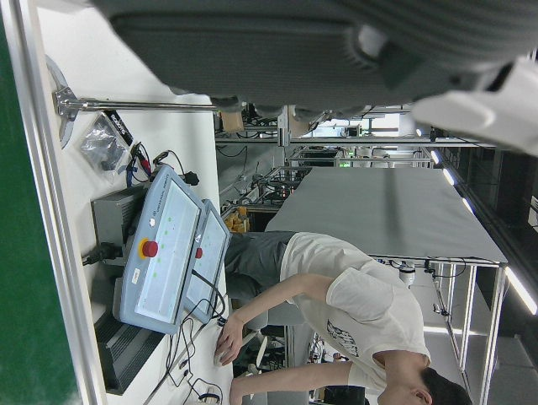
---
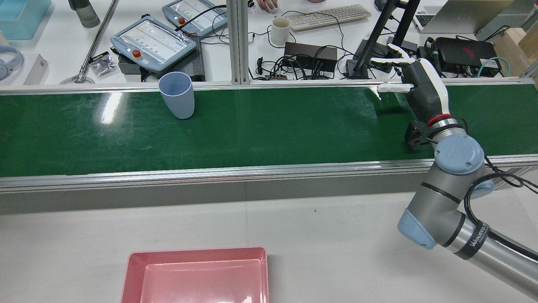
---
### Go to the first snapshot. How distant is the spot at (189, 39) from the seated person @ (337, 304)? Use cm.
115.3cm

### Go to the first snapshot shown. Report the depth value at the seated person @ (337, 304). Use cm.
116.1cm

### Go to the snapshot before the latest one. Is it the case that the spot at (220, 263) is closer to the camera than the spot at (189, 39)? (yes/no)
no

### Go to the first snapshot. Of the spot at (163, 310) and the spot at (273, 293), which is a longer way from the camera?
the spot at (273, 293)

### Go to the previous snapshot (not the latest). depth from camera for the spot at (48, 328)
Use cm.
25.6cm

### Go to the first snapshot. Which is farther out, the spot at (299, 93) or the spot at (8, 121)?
the spot at (8, 121)

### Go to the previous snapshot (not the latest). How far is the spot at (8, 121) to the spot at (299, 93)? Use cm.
22.3cm

